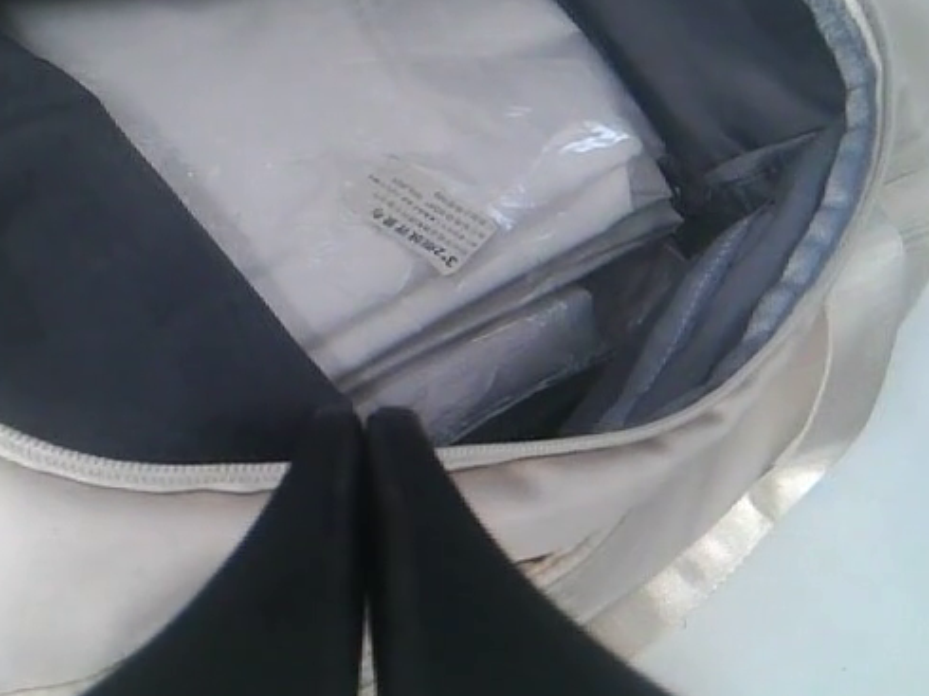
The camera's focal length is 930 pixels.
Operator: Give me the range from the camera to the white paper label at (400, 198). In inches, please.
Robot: Approximately 13.2 inches.
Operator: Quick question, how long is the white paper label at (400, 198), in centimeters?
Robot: Approximately 4.7 centimeters.
